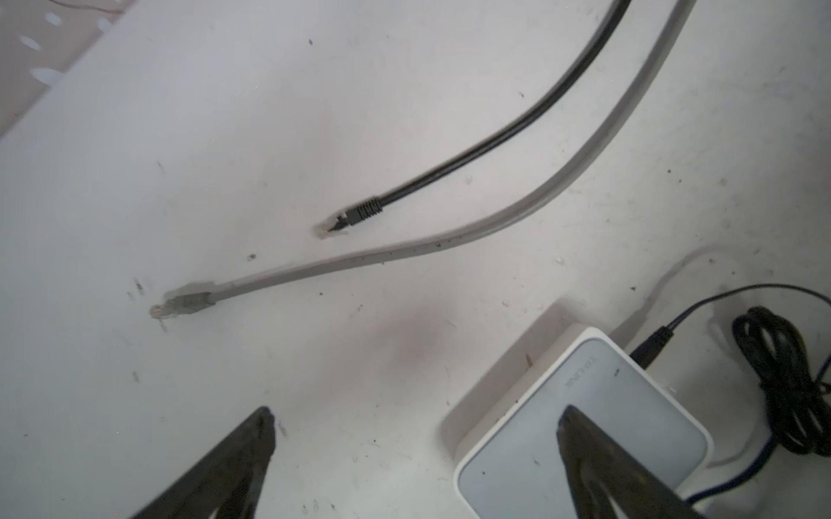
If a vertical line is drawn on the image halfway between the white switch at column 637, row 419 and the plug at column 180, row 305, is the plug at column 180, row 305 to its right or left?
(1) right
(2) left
(2) left
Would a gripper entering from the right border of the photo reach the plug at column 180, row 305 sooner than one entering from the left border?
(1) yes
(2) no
(2) no
